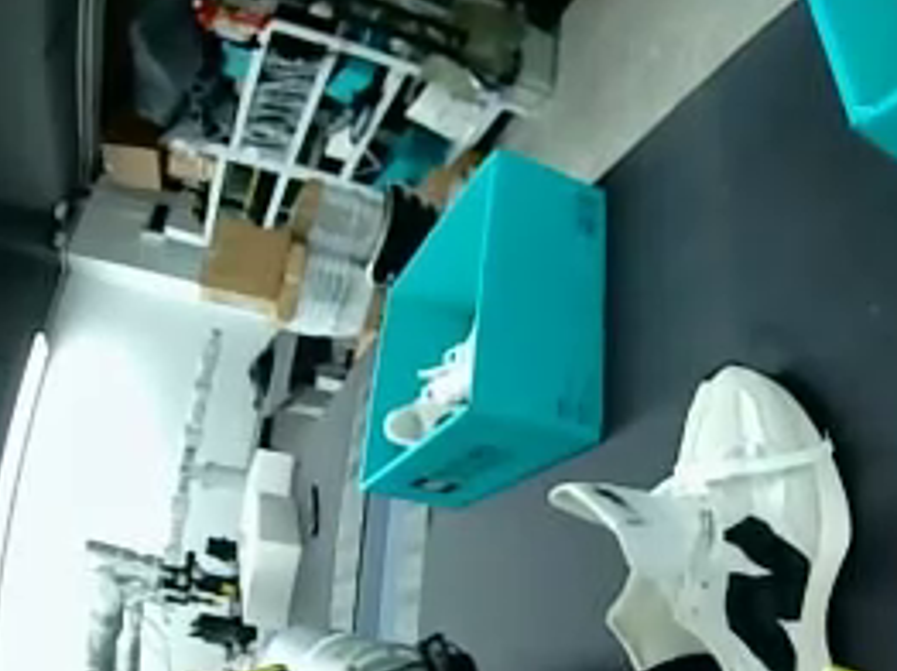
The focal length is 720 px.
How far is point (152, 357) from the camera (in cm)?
449.5
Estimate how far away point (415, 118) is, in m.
3.54
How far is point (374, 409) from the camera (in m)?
0.95
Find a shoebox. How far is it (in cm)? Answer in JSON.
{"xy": [504, 275], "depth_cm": 67.4}
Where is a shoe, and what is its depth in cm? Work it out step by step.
Location: (734, 549)
Edges: (611, 625), (839, 562)
Span in pixels = sqrt((839 - 611)^2 + (625 - 562)^2) = 237 px
Physical span: about 14.0 cm
Depth = focal length * physical span / span in pixels = 720 * 14.0 / 237 = 42.5 cm
